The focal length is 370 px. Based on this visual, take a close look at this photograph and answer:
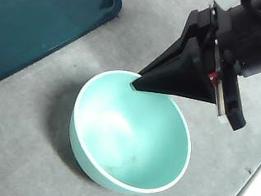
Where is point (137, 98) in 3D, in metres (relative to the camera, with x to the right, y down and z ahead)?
(0.007, 0.001, 0.384)

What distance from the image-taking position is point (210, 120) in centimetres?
46.7

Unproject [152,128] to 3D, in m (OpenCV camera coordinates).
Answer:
(0.023, 0.032, 0.384)

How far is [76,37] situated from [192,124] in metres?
0.168

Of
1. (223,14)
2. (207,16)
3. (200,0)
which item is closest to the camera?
(223,14)

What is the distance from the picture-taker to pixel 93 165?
0.301 meters

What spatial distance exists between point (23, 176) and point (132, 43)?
0.220 meters

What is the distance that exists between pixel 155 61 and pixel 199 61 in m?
0.059

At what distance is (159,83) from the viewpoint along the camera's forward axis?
358mm

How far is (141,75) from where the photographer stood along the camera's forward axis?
369 mm

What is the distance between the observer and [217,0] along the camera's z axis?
28.3cm

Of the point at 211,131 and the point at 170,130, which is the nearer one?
the point at 170,130

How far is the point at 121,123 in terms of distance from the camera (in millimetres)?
392

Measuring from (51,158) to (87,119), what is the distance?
0.056m

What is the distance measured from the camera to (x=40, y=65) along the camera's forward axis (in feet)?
1.267

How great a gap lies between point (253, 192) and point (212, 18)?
0.221 m

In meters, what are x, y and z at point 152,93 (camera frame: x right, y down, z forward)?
(0.022, -0.004, 0.377)

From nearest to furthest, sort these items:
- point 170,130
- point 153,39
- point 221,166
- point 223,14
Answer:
1. point 223,14
2. point 170,130
3. point 221,166
4. point 153,39

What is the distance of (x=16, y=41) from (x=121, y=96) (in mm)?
121

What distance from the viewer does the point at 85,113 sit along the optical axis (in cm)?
37.0

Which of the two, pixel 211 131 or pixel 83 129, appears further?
pixel 211 131

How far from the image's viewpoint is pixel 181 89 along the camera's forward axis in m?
0.349

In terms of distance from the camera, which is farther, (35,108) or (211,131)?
(211,131)
